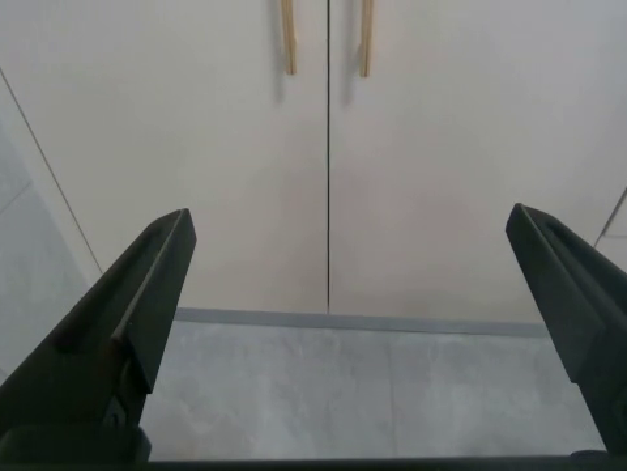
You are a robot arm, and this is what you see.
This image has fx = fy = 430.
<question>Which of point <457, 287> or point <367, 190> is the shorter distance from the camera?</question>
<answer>Point <367, 190>.</answer>
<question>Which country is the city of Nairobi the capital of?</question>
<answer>Kenya</answer>
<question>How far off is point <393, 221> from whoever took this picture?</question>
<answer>60.6 cm.</answer>
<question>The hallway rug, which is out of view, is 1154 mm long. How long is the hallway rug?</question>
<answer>The hallway rug is 1154 mm long.</answer>
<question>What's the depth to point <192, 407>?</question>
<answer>75.3 cm.</answer>
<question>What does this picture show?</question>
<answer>It shows a gripper's open dark jaws in front of a pair of closed, light-coloured cabinet doors above a grey floor.</answer>
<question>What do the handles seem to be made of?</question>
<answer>Gold-toned metal, it seems</answer>
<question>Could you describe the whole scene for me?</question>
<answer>Two closed, pale cabinet doors stand side by side, each with a slim gold-toned handle near the top of the view. Below them is a grey tiled floor. The dark jaws of a gripper reach in from the left and right edges.</answer>
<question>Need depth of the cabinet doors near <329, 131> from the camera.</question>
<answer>51.9 cm.</answer>
